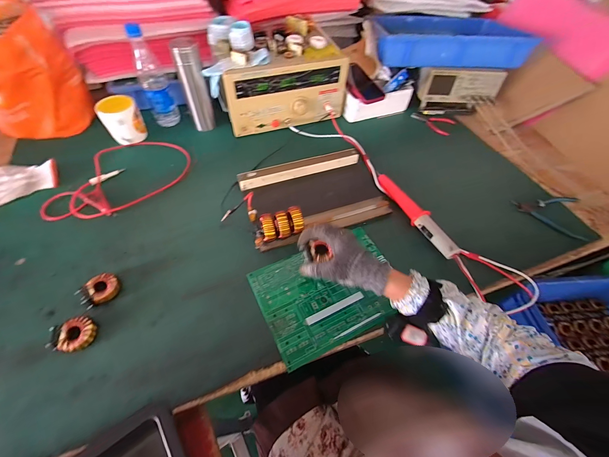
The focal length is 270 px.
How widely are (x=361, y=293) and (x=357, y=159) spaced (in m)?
0.341

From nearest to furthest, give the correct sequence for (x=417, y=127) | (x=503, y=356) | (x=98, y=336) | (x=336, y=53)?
(x=503, y=356), (x=98, y=336), (x=336, y=53), (x=417, y=127)

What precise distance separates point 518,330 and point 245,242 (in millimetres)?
446

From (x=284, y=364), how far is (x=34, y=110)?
2.608 feet

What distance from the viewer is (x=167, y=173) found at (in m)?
0.644

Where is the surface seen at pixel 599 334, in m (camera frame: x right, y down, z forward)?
(0.889, 0.319, 0.808)

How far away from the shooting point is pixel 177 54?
0.592 meters

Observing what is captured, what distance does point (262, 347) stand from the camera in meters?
0.429

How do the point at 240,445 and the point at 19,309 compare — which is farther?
the point at 240,445

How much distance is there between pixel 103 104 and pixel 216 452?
72.5cm

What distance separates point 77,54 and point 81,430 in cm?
82.7

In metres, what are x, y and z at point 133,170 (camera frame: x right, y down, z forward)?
(-0.408, -0.139, 0.641)

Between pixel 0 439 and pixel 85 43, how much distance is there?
0.817 meters

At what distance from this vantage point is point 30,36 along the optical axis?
1.873 ft

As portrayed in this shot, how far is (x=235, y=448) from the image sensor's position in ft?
2.335

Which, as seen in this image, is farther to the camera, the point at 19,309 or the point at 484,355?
the point at 19,309

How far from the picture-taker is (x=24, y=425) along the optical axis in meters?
0.349

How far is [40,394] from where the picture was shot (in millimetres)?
369

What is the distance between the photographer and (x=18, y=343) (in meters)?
0.406

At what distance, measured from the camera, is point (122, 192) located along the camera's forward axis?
0.588 m

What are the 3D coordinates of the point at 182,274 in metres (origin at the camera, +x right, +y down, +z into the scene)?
(-0.231, 0.087, 0.508)

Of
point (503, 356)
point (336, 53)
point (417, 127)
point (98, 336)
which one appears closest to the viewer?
point (503, 356)
